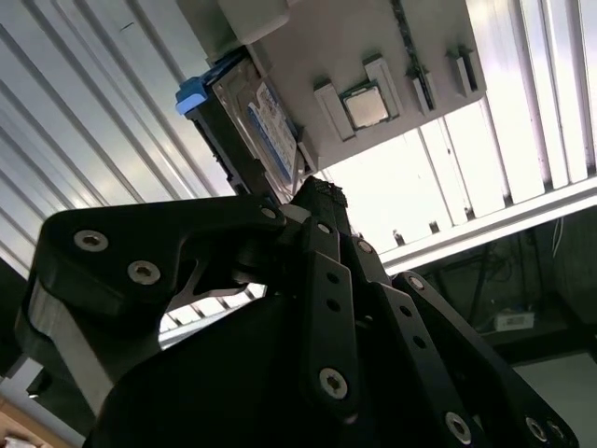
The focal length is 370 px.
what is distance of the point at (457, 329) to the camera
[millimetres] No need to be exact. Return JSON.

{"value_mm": 98}

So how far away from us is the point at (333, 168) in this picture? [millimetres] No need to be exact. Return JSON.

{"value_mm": 378}

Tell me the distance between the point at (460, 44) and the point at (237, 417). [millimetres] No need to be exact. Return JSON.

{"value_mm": 337}

